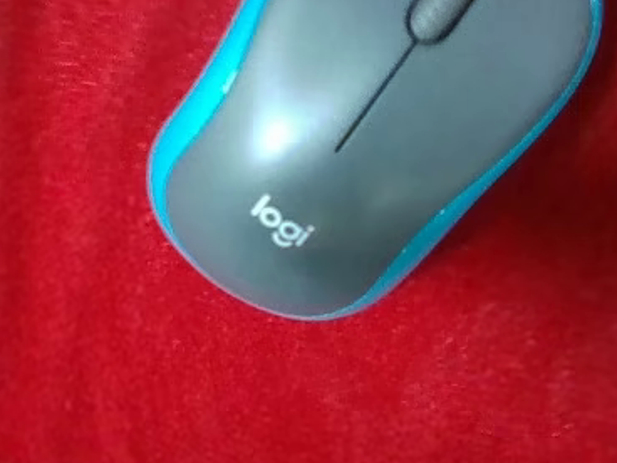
camera to the surface at column 316, row 118 distance pls
Use centimetres.

16.7 cm.

Judging from the image, how far is the surface at column 205, row 264 from the surface at column 133, row 135 in centimetres?

4.1 cm.

If I'm looking through this camera, how far away is the surface at column 205, row 264 in centimetres?

18.9 cm.

In this picture, how far from the camera is the surface at column 611, row 369 in centimetres?

22.0 cm.

Depth to the surface at column 133, row 135, please. Use centimetres.

21.5 cm.

How far is the surface at column 47, row 317 located from the surface at column 455, row 458 in centimetres?

9.9 cm.

How far from the camera would you say the surface at column 606, row 405 is in centimetres?

22.4 cm.

Estimate the real-world distance between the surface at column 316, row 118 and the surface at column 606, row 405. Use centimetres.

10.0 cm.

